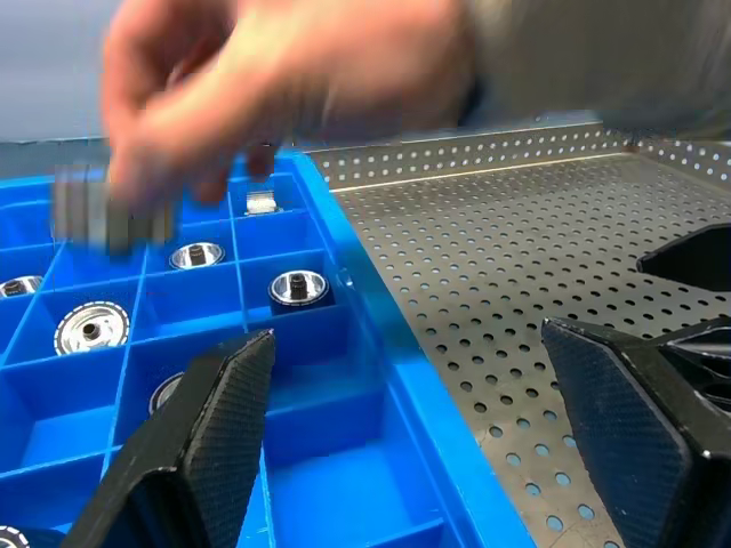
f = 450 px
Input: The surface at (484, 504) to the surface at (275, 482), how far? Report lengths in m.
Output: About 0.098 metres
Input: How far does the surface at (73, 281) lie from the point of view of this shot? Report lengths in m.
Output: About 0.276 metres
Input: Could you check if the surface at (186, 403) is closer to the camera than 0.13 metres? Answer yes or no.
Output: Yes
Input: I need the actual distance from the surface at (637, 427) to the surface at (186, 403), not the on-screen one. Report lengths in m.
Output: About 0.071 metres
